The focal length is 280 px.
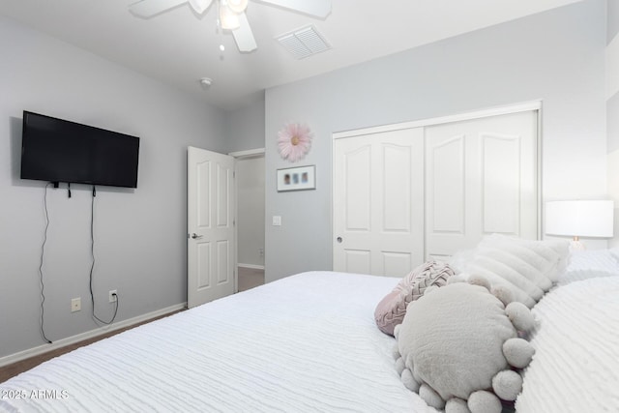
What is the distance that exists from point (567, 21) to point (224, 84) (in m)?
3.17

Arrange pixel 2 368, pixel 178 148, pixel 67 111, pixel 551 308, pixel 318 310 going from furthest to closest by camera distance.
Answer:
pixel 178 148, pixel 67 111, pixel 2 368, pixel 318 310, pixel 551 308

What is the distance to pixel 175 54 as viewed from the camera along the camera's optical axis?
2715 millimetres

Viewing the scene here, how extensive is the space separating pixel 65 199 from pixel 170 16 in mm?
1808

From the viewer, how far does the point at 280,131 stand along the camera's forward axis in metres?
3.36

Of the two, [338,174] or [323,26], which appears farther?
[338,174]

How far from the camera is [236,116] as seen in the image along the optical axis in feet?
13.6

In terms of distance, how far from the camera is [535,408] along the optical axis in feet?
1.47

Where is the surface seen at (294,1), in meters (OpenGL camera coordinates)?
(-0.09, 1.19, -1.65)

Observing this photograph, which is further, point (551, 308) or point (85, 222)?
point (85, 222)

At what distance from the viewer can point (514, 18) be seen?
2.25m

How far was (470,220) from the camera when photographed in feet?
7.96

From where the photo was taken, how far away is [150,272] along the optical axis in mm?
3195

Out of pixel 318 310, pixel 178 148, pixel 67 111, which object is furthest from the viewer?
pixel 178 148

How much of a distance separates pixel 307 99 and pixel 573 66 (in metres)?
2.26

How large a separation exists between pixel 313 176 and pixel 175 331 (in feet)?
7.55

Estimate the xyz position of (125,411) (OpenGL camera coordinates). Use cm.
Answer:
(-40, -45, -62)

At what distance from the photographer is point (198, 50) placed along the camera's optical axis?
2646mm

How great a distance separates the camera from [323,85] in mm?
3100

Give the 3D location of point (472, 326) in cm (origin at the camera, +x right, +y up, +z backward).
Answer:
(35, -26, -60)

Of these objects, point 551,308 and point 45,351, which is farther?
point 45,351

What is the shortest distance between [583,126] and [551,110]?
227 millimetres

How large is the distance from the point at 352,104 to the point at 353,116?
0.41 feet
